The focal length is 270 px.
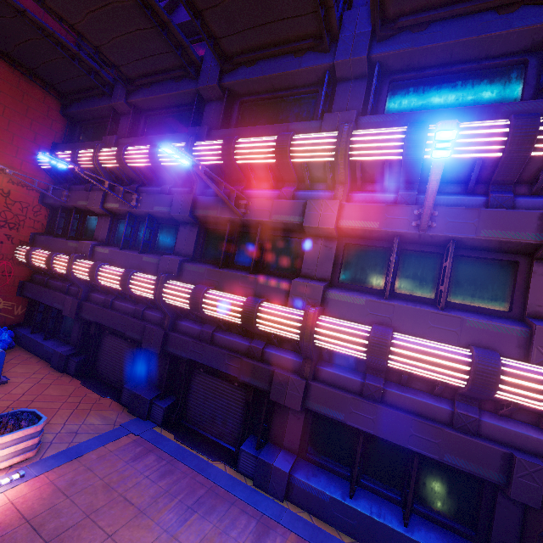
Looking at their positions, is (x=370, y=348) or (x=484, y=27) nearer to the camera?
(x=370, y=348)

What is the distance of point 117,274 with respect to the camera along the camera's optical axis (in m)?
9.76

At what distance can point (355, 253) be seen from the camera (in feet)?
24.7

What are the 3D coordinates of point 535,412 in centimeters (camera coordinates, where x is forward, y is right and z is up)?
(537, 522, -279)

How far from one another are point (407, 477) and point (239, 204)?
824cm

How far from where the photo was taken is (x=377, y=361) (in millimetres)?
5801

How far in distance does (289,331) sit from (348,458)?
11.9 ft

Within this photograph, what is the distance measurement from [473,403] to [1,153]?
1936cm

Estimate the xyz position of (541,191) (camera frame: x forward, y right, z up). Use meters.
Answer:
(5.78, 5.75, 1.71)

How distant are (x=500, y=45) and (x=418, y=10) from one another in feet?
6.82

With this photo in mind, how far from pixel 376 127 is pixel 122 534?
10.5 metres

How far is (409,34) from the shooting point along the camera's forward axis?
693 cm

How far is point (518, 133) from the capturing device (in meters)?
5.18

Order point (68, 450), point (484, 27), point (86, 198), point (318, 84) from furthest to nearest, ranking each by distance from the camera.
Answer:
1. point (86, 198)
2. point (318, 84)
3. point (68, 450)
4. point (484, 27)

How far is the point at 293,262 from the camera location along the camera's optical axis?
8.27 m

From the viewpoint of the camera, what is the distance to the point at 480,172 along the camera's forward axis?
6.02 m

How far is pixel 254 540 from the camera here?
18.3ft

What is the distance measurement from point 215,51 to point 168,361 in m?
10.6

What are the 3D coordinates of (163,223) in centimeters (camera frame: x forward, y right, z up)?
(1073, -428, 190)

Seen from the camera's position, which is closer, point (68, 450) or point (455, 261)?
point (455, 261)

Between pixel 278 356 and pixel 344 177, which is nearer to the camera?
pixel 344 177

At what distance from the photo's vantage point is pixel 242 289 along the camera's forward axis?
8094 millimetres

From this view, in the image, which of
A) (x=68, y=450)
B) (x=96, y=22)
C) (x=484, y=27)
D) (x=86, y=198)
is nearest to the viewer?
(x=484, y=27)
